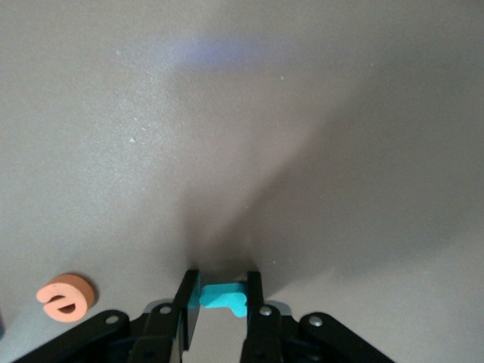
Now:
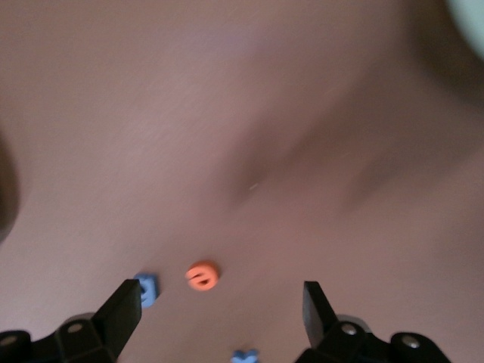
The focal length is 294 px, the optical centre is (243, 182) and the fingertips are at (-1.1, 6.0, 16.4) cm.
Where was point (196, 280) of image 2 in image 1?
[56, 304]
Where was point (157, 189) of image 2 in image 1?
out of view
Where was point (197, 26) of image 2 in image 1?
out of view
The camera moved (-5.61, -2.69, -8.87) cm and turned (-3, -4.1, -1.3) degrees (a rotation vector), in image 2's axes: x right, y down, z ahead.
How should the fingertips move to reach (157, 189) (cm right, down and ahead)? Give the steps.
In image 1: out of view, so can't triangulate
Depth by eye ~ 24.0 cm
Right of the camera = (x - centre x) * depth / focal length = (157 - 243) * 24.0 / 294 = -7.0 cm
Down from the camera = (y - centre y) * depth / focal length = (189 - 182) * 24.0 / 294 = 0.6 cm
Offset = (right, down, depth) - fingertips = (-7.0, 0.6, 24.0) - (-1.1, 6.0, 16.4) = (-5.9, -5.4, 7.6) cm
If I closed now, would that point be between the fingertips? no
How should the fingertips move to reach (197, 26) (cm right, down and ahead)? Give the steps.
In image 1: out of view, so can't triangulate
Depth by eye ~ 19.6 cm
Right of the camera = (x - centre x) * depth / focal length = (197 - 243) * 19.6 / 294 = -3.1 cm
Down from the camera = (y - centre y) * depth / focal length = (26 - 182) * 19.6 / 294 = -10.4 cm
Offset = (right, down, depth) - fingertips = (-3.1, -10.4, 19.6) - (-1.1, 6.0, 16.4) = (-2.0, -16.4, 3.2) cm
If I closed now, would that point be between the fingertips? no
